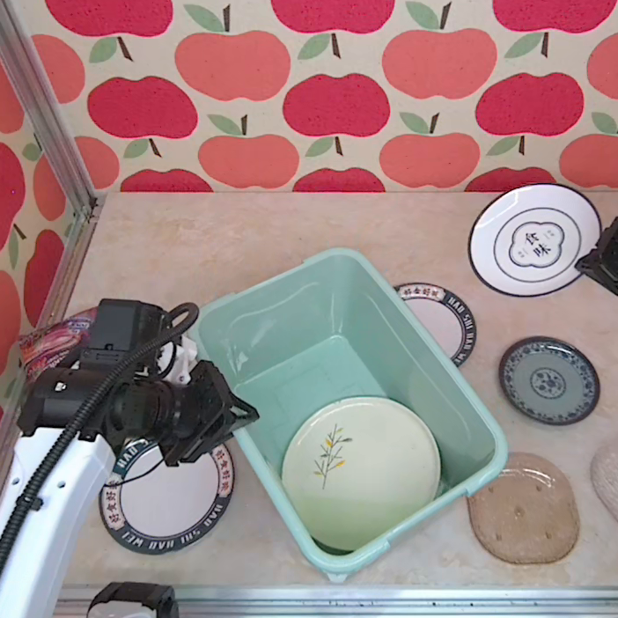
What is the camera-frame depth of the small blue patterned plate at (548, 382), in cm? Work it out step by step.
Real size ≈ 14.3 cm
Edges: (548, 337), (548, 426)
Size in the image = 426 - 337 = 89 px
Focal length ≈ 640 px
Depth = focal length × real size / size in the image = 640 × 14.3 / 89 = 102.8 cm
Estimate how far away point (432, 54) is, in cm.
104.1
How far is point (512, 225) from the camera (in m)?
0.913
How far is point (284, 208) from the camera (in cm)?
122.9
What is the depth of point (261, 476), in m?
0.686
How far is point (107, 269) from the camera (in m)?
1.124
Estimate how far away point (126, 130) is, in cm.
114.1
